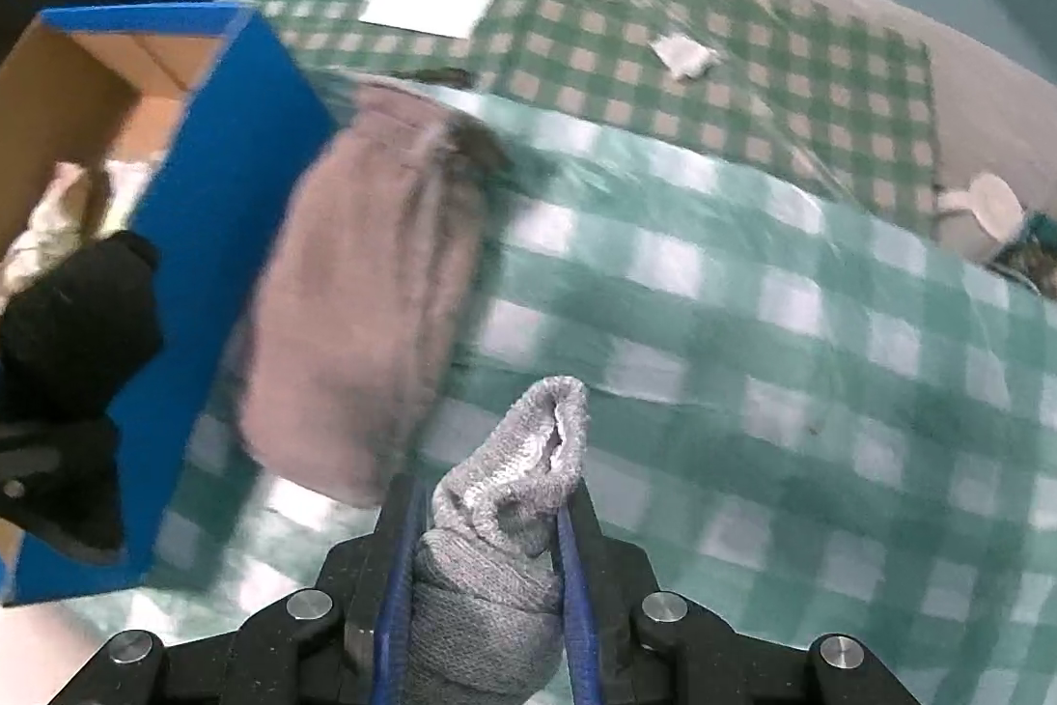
> width of the brown cloth at (375, 253), in meters?
0.094
> How far apart, point to point, are the brown cloth at (375, 253) and the grey sock at (488, 585), in meters?
0.199
> Distance from camera: which is greater, the grey sock or the blue-edged cardboard box?
blue-edged cardboard box
